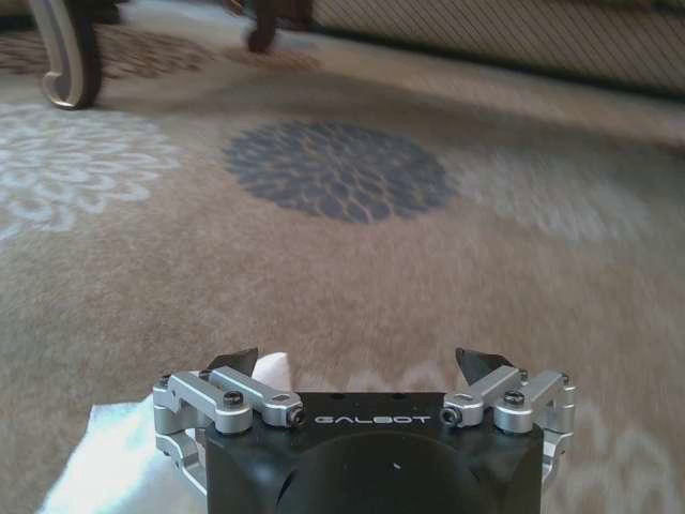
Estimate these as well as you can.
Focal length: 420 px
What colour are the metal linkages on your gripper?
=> The metal linkages on my gripper are silver.
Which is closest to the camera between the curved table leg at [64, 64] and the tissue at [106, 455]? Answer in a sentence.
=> The tissue is in front.
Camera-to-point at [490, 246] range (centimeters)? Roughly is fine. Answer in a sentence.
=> The camera is 54cm from the point at [490, 246].
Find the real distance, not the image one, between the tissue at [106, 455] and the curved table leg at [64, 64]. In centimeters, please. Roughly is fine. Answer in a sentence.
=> The distance is about 72cm.
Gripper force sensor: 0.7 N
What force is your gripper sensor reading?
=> My gripper force sensor is reading 0.7 N.
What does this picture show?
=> It shows a robot gripper above a patterned carpet, with a white tissue-like item at the lower left and furniture in the background.
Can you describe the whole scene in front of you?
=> I'm looking across a carpeted floor decorated with large flower-like patterns. Curved furniture legs stand near the top left, and a long surface with a diagonal pattern runs along the top right. My open gripper is at the bottom, with a soft white piece of material lying beside it.
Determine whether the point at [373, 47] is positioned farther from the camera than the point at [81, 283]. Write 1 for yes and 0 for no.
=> 1
